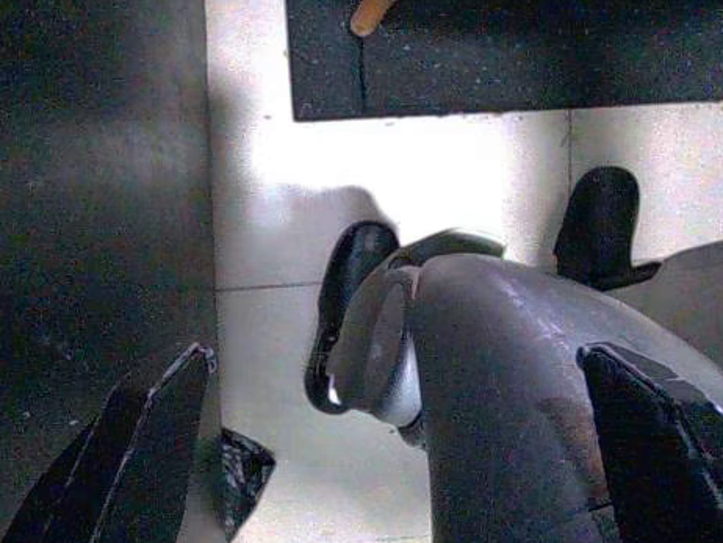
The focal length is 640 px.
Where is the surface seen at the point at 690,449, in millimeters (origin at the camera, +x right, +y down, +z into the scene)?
(41, 22, 80)

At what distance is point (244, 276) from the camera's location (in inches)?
26.02

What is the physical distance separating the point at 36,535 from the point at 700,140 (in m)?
0.74

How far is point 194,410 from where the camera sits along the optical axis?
0.11 meters

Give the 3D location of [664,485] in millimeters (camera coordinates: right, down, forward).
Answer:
(40, 28, 84)

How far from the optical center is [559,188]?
670mm

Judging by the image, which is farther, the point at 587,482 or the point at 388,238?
the point at 388,238

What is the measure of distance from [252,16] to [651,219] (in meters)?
0.46

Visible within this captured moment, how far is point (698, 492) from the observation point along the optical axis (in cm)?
7.7

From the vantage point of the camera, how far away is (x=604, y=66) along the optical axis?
63.5 cm

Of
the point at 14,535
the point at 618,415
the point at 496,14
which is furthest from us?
the point at 496,14

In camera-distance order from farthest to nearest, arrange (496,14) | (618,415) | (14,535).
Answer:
(496,14) → (618,415) → (14,535)

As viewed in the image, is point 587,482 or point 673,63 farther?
point 673,63

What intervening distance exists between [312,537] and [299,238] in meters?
0.34

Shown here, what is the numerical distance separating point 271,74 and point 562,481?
0.57 meters

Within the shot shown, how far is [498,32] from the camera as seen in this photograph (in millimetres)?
619

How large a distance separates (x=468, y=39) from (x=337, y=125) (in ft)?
0.49

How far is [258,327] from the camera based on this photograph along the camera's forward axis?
68.0 cm

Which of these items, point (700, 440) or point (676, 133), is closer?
point (700, 440)

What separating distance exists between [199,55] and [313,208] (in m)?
0.18

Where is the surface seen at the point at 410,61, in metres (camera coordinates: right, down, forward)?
(0.047, -0.202, 0.618)

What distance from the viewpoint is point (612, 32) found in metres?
0.63

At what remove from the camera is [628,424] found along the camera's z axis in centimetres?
9.6
